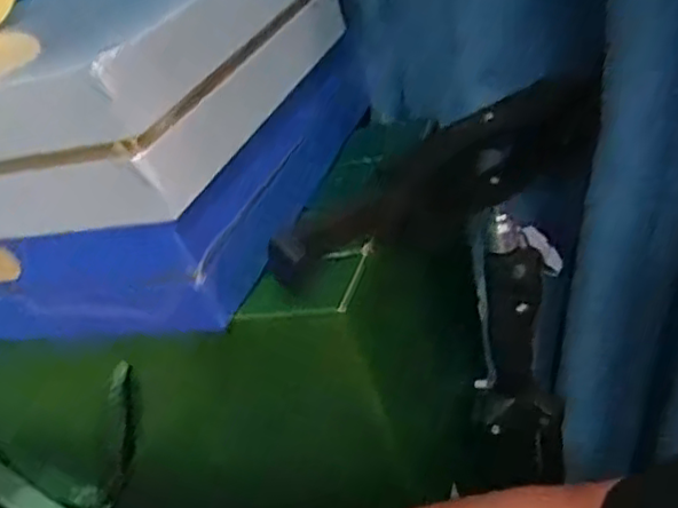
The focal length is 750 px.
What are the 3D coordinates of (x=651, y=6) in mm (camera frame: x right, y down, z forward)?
(161, -128, 389)

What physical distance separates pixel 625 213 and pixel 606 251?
3.6 centimetres

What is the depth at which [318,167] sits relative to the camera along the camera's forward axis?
61.6 cm

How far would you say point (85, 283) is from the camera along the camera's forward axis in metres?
0.420

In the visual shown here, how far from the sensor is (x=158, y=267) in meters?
0.394

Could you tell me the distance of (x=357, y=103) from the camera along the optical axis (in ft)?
2.004

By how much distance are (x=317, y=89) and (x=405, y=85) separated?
74 millimetres

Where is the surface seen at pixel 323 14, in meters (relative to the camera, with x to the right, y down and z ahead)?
(-0.011, -0.175, 0.548)

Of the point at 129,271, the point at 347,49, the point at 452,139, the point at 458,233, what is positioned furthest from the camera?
the point at 347,49

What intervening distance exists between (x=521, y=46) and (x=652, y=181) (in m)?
0.121

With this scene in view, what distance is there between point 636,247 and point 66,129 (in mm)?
404

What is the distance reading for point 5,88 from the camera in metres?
0.499

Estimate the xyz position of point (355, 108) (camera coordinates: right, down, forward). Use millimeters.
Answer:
(14, -119, 613)

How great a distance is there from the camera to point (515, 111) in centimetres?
43.7

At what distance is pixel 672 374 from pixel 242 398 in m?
0.318

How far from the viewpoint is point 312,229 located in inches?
20.05

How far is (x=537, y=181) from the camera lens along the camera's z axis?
472 millimetres

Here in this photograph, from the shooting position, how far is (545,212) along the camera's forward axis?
48.6cm

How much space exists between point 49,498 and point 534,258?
1.278 feet

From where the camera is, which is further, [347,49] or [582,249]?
[347,49]

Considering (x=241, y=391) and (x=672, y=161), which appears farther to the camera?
(x=241, y=391)

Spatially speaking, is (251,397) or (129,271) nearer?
(129,271)

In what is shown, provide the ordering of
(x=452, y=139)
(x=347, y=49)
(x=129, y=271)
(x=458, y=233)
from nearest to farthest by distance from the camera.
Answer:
1. (x=129, y=271)
2. (x=452, y=139)
3. (x=458, y=233)
4. (x=347, y=49)
